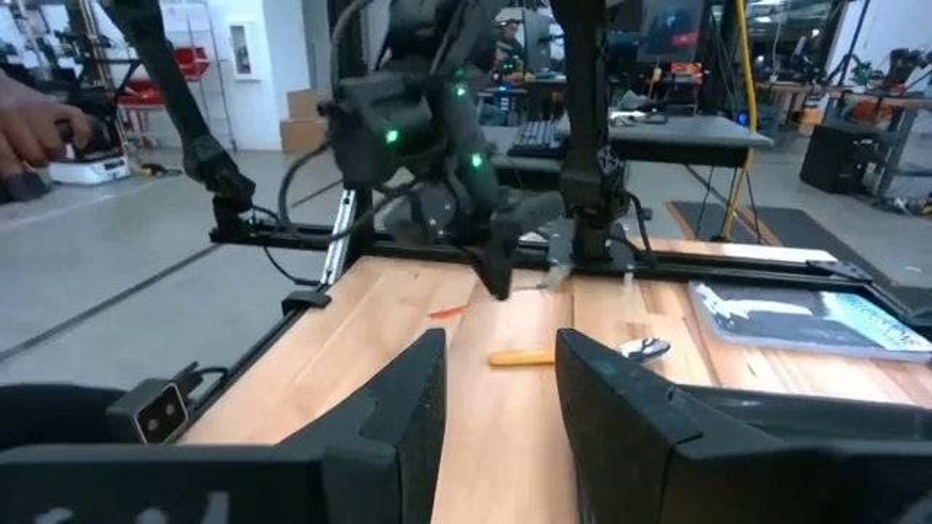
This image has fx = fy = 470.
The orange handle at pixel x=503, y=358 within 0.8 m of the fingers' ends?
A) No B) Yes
B) Yes

